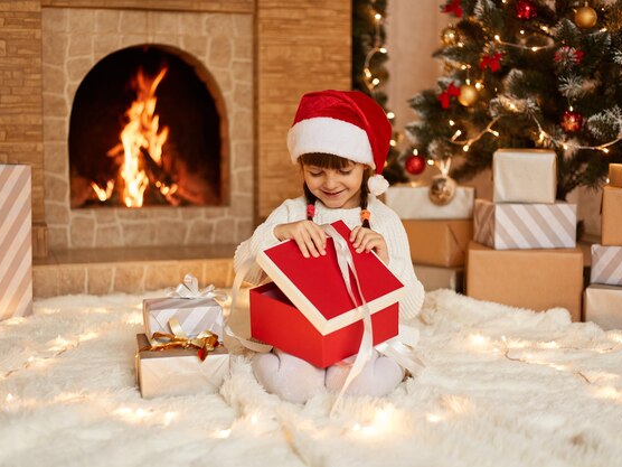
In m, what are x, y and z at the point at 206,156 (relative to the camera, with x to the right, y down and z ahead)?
(-0.45, -0.33, 3.47)

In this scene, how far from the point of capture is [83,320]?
2325 mm

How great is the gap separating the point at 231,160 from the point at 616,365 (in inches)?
72.1

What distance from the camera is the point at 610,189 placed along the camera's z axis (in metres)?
2.36

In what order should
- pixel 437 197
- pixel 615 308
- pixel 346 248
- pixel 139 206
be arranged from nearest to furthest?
pixel 346 248 → pixel 615 308 → pixel 437 197 → pixel 139 206

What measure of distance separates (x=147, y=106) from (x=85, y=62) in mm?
345

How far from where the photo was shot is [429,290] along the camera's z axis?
2717 millimetres

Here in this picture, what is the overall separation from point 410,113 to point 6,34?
2028mm

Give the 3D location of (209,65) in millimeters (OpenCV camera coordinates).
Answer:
(-402, -667, 3236)

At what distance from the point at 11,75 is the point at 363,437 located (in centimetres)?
211

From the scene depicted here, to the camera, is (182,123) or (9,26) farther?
(182,123)

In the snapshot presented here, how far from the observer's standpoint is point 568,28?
2567 mm

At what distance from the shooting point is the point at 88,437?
1.46 m

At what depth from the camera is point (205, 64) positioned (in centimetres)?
323

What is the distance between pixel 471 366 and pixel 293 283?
0.55 meters

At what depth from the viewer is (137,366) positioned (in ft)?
5.79

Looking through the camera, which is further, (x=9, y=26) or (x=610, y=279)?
(x=9, y=26)

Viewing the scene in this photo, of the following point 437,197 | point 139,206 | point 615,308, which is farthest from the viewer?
point 139,206

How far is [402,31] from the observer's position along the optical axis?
13.5 ft

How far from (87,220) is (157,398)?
64.4 inches

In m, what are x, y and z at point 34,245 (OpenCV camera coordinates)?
(-1.00, 0.04, 2.95)

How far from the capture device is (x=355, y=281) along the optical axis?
66.2 inches
